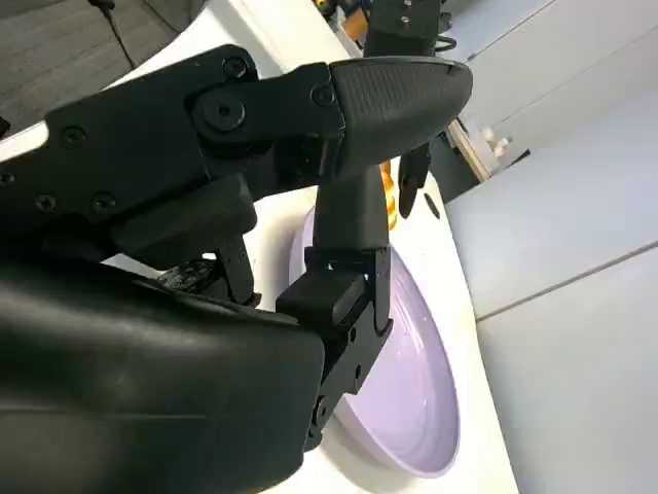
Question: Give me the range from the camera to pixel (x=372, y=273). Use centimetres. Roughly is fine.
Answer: 12 cm

